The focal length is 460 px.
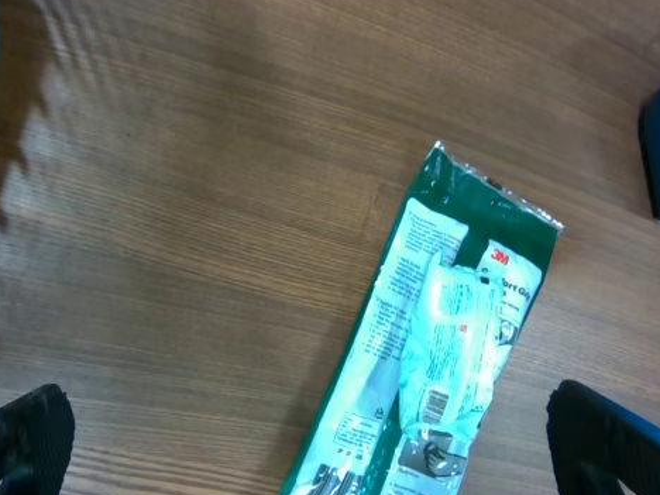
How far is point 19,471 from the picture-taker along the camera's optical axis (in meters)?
0.08

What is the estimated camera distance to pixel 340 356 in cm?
32.6

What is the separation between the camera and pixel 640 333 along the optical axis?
413mm

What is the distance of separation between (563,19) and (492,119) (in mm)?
113

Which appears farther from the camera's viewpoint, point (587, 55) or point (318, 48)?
point (587, 55)

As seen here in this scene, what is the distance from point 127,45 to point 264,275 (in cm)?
17.1

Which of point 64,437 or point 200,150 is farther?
point 200,150

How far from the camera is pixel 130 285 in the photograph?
28.3cm

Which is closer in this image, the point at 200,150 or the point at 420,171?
the point at 200,150

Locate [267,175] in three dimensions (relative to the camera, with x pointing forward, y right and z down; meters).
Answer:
(0.310, -0.043, -0.049)

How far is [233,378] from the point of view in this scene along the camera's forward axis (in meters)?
0.30

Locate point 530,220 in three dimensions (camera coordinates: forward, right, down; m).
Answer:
(0.367, 0.158, -0.021)

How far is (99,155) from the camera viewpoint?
277 millimetres

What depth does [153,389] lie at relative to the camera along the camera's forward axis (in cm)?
28.7

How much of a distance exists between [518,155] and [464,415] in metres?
0.21

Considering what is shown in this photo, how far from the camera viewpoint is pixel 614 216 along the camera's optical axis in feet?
1.32

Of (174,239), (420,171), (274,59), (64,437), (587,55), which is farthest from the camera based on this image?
(587,55)

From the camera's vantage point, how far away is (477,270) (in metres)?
0.34

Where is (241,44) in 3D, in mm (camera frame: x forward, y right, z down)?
(305, -60, -137)

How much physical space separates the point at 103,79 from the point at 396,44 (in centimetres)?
20.5

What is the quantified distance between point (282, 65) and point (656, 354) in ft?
1.34

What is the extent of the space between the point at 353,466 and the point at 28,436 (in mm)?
269

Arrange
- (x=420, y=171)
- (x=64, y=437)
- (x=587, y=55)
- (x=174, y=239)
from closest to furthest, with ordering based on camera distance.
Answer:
(x=64, y=437)
(x=174, y=239)
(x=420, y=171)
(x=587, y=55)
